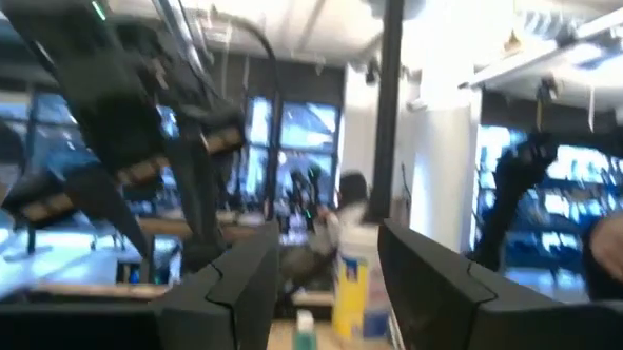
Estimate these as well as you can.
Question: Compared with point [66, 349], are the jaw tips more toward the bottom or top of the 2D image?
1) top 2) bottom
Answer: 1

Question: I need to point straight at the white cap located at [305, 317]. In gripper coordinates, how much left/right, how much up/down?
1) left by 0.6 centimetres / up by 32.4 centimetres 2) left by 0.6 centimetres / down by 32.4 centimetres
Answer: 2

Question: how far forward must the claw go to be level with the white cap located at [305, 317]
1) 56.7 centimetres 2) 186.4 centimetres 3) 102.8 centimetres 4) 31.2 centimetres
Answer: 4

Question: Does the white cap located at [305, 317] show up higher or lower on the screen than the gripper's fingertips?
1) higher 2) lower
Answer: 2

